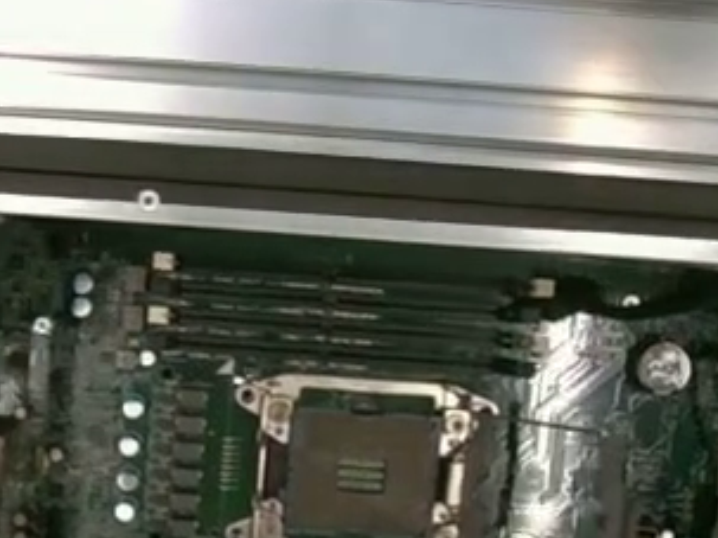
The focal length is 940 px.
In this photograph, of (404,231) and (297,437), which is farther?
(297,437)

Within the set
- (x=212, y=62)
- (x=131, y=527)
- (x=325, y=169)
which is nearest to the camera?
(x=325, y=169)

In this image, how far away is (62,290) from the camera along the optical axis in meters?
0.354

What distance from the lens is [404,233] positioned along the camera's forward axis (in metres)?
0.223

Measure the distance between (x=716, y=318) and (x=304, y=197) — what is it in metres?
0.234

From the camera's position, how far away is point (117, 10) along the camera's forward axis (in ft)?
1.245

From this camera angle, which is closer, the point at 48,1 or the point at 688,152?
the point at 48,1

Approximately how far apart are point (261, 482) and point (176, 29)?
185 mm

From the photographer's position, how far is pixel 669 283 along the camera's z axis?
1.265 feet

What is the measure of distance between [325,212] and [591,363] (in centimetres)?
19.7

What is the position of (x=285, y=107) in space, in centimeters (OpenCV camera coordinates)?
(-3.1, -6.5, 38.8)

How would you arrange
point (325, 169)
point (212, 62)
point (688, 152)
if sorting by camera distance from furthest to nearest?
1. point (688, 152)
2. point (212, 62)
3. point (325, 169)

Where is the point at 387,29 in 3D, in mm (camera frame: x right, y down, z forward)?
(10, -96, 396)

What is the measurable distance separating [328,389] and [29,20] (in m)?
0.192

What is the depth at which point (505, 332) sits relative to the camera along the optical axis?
0.376 m

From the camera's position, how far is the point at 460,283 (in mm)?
375

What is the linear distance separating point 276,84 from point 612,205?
7.56 inches

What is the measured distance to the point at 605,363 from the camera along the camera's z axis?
384 millimetres

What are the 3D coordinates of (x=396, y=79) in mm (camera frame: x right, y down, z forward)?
(14, -76, 395)

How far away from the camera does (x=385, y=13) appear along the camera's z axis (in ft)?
1.299

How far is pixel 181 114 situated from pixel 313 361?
0.114m

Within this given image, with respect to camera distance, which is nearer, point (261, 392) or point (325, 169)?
point (325, 169)

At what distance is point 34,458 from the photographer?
13.73 inches
